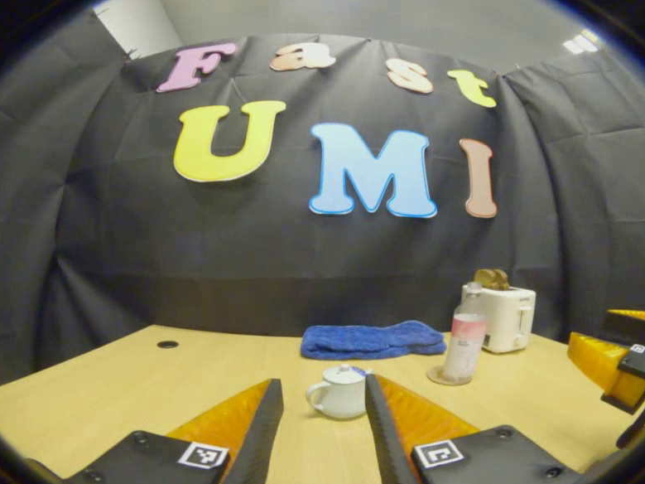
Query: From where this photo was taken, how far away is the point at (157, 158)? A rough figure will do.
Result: Approximately 74 centimetres
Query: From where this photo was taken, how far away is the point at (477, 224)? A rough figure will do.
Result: Approximately 78 centimetres
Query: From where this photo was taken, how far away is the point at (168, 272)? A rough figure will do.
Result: Approximately 71 centimetres
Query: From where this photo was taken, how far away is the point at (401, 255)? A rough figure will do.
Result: Approximately 76 centimetres
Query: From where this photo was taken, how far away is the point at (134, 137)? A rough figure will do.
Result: Approximately 75 centimetres
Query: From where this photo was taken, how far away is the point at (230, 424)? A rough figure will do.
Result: Approximately 7 centimetres
